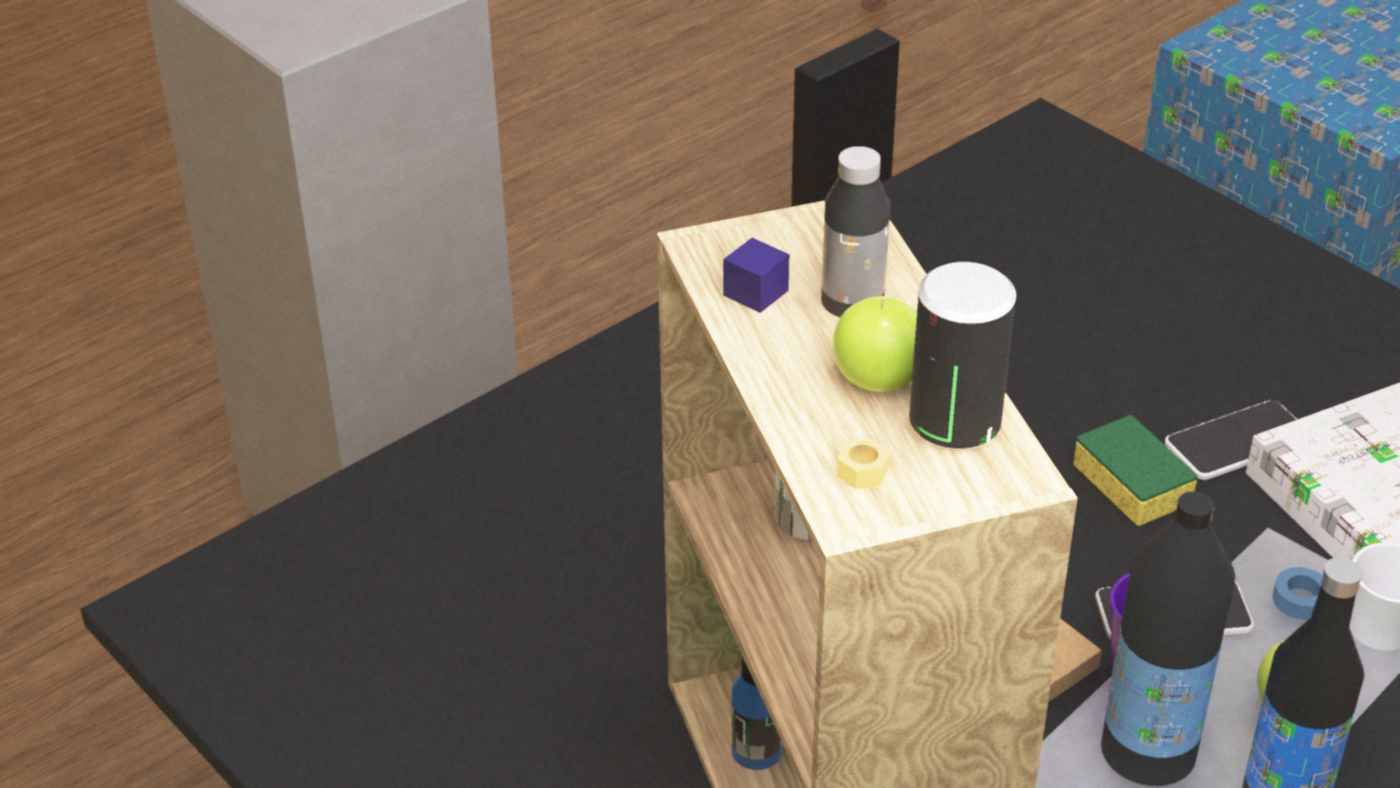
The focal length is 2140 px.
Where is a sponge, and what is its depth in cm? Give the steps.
Pixel: (1133, 469)
Endpoints: (1106, 494), (1158, 440)
Size in the image = sqrt((1158 - 1106)^2 + (494 - 440)^2) = 75 px
True size ≈ 8.2 cm
Depth = focal length * true size / size in the image = 2140 * 8.2 / 75 = 234.0 cm
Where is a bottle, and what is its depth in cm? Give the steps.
Pixel: (855, 233)
Endpoints: (853, 304), (859, 147)
Size in the image = sqrt((859 - 853)^2 + (304 - 147)^2) = 157 px
True size ≈ 12.2 cm
Depth = focal length * true size / size in the image = 2140 * 12.2 / 157 = 166.3 cm
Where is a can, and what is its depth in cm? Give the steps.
Pixel: (961, 355)
Endpoints: (952, 449), (969, 263)
Size in the image = sqrt((969 - 952)^2 + (449 - 263)^2) = 187 px
True size ≈ 13.3 cm
Depth = focal length * true size / size in the image = 2140 * 13.3 / 187 = 152.2 cm
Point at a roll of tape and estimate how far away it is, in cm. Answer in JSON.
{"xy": [1290, 599], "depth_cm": 210.9}
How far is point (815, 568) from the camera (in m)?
1.792
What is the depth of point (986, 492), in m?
1.479
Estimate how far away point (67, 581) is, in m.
3.265
